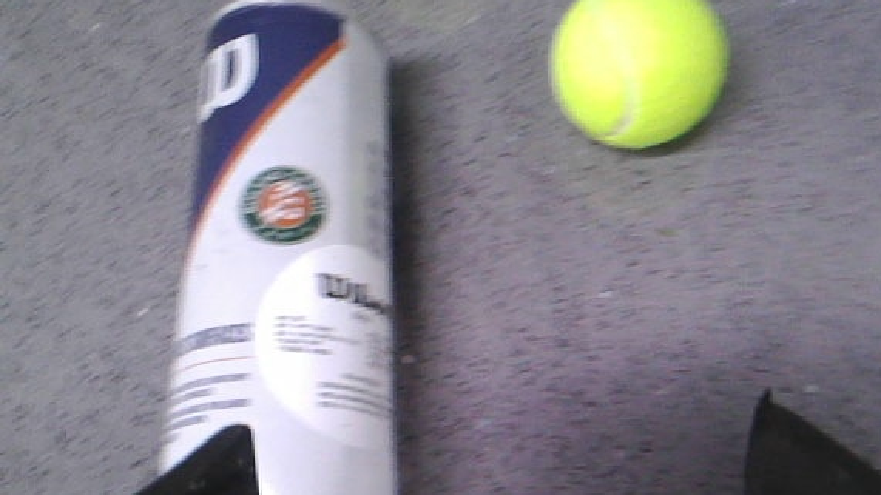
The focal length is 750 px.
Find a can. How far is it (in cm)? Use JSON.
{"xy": [286, 296], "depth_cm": 23.6}
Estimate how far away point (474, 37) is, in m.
0.35
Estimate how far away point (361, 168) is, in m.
0.27
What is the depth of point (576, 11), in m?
0.28
